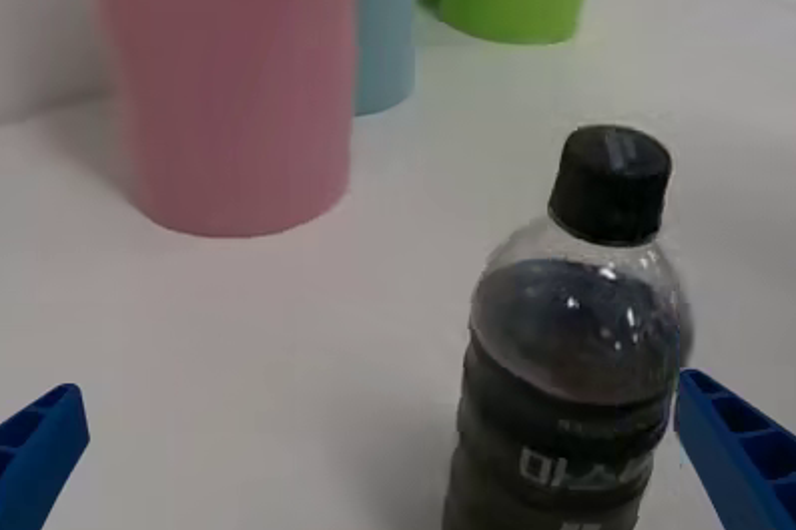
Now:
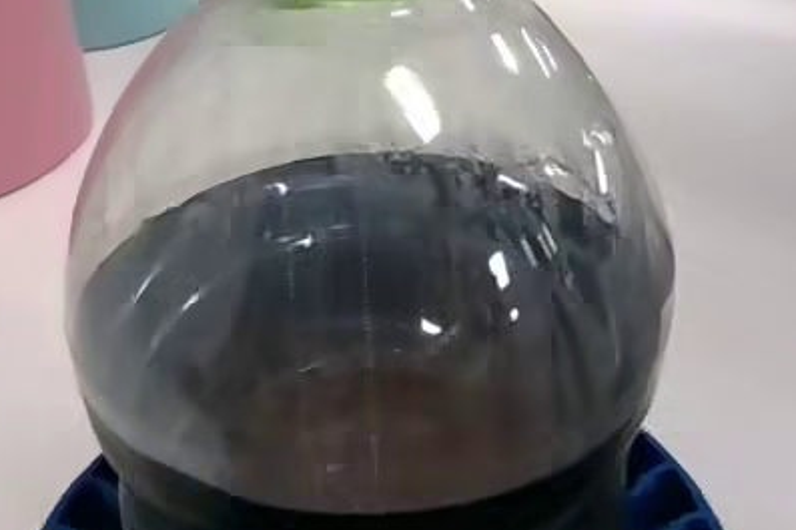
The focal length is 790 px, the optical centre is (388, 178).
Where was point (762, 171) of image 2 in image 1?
out of view
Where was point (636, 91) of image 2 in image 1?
[743, 196]
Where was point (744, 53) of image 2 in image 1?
out of view
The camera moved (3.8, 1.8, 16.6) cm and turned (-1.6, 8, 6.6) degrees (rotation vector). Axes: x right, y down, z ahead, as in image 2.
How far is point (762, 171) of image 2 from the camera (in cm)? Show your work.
Same point in image 1: out of view, so can't triangulate
Depth ≈ 34.3 cm
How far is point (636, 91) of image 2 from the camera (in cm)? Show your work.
Same point in image 1: (743, 196)
Lens distortion: small
Without the rotation = (743, 196) rotated by (1.6, -8, -6.6) degrees = (616, 141)
Shift in y = 141 - 91 = 50 px
Pixels from centre = 141 - 178 = -37 px
Depth = (focal length · move down - pixels from centre · move ahead) / shift = (790 · 1.8 - (-37) · 16.6) / 50 = (1422 - (-614.2)) / 50 = 2036.2 / 50 = 40.7 cm
